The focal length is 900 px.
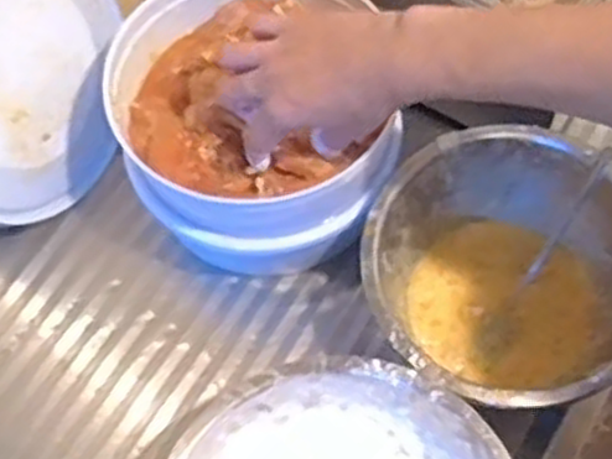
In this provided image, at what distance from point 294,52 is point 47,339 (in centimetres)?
31.7

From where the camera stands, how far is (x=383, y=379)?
0.59m

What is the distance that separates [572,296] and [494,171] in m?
0.12

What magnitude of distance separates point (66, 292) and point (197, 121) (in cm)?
19.2

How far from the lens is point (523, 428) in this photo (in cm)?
61.4

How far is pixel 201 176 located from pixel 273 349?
0.15 metres

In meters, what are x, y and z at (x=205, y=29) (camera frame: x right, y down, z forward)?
(-0.077, -0.157, 0.738)

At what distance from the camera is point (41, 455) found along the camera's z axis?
68.8cm

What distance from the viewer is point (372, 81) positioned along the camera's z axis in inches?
21.11

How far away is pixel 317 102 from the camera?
559 millimetres

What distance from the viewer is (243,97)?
0.60 meters

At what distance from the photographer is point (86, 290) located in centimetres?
75.0

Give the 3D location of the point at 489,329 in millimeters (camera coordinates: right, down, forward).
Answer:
(143, 78, 690)

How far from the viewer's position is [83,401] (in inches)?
28.07

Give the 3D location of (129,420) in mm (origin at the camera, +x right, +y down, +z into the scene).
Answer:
(-134, 148, 708)

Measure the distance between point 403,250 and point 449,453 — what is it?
167 millimetres

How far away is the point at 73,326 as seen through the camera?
739 millimetres

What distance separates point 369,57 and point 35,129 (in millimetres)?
306
